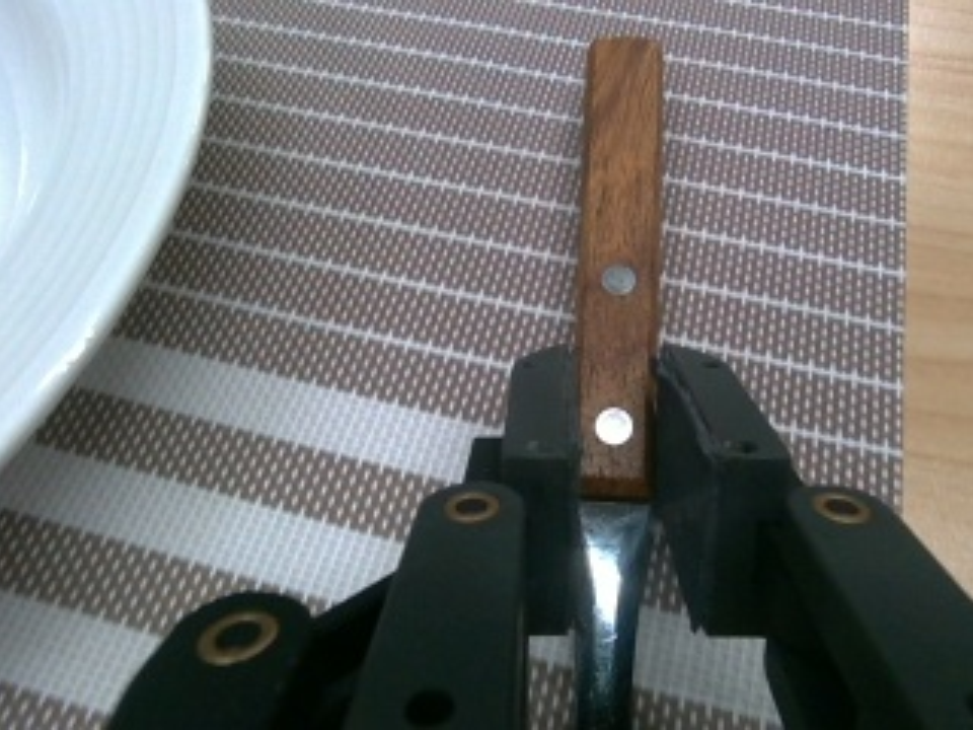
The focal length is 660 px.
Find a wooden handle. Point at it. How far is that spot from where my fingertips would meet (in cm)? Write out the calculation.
Where the fingertips would meet: at (610, 415), depth ≈ 11.2 cm
Wooden handle: at (618, 260), depth ≈ 10.1 cm
Forward = object depth − fingertip depth = 10.1 − 11.2 = -1.1 cm
Right of the fingertips ≈ 0.1 cm
Down from the fingertips ≈ -2.5 cm
Total distance = √(forward² + right² + down²) = √((-1.1)² + 0.1² + (-2.5)²) = 2.7 cm
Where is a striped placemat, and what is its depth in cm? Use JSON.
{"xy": [284, 399], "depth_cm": 11.7}
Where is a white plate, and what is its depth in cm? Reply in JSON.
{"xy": [59, 83], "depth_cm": 11.9}
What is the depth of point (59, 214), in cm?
10.1
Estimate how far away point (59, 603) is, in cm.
10.1
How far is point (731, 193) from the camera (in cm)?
13.8
